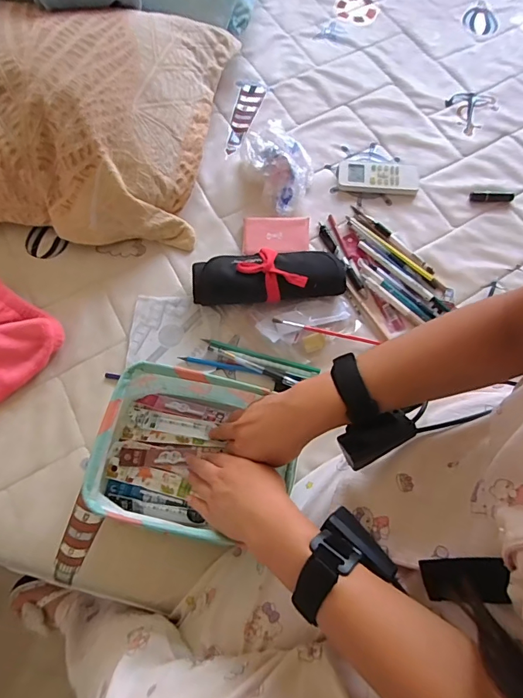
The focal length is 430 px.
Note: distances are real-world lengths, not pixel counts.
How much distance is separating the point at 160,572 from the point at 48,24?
0.746m

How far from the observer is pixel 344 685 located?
1.142ft

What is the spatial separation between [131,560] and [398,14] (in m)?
1.081

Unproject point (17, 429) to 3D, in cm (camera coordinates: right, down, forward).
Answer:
(-32.0, 10.5, 56.3)

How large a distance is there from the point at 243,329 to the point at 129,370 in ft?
0.641

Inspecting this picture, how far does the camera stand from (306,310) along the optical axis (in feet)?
1.994

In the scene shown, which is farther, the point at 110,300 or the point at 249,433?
the point at 110,300

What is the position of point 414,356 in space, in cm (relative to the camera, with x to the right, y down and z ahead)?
(13.1, 0.6, 37.0)

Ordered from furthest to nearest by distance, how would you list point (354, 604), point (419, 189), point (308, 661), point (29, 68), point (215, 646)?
point (419, 189) → point (29, 68) → point (215, 646) → point (308, 661) → point (354, 604)

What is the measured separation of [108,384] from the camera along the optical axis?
1.940 feet

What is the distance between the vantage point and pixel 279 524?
352 mm

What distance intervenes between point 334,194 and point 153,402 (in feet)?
1.435

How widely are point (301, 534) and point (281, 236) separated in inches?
17.57

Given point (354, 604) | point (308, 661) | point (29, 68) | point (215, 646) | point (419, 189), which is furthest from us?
point (419, 189)

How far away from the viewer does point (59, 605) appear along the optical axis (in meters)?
0.671

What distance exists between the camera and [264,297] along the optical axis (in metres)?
0.605

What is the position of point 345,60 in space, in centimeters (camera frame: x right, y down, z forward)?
(16.0, -54.7, 82.1)

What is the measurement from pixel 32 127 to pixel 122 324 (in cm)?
28.5

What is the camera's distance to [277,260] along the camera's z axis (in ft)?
1.982

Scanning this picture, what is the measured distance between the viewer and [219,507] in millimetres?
419

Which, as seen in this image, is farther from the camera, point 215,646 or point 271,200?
point 271,200

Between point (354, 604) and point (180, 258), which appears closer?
point (354, 604)

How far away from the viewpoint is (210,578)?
1.629 ft
